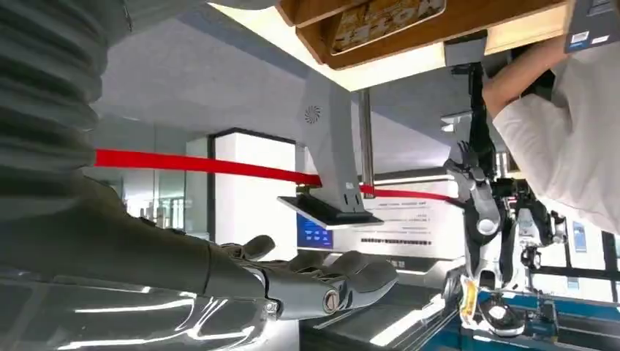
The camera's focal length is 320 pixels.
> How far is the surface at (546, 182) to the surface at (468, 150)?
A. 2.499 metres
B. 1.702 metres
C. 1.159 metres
C
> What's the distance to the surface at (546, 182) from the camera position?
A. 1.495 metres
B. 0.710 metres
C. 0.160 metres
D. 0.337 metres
B
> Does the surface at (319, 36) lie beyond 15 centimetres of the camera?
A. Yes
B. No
A
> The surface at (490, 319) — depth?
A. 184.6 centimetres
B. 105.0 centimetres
A
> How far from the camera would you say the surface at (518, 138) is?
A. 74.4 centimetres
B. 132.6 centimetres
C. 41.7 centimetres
A
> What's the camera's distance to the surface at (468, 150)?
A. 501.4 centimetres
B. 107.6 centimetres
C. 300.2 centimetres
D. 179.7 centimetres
D
